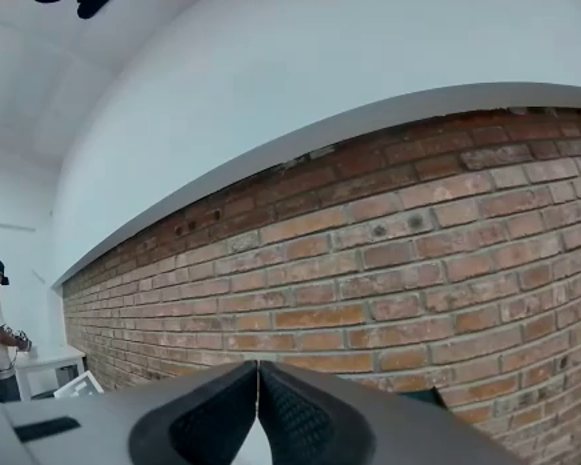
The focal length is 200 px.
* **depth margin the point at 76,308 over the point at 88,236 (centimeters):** 30.4
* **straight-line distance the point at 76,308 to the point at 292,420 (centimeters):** 222.8
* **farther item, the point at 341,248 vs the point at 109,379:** point at 109,379
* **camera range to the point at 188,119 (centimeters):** 58.8
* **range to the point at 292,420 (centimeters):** 6.5
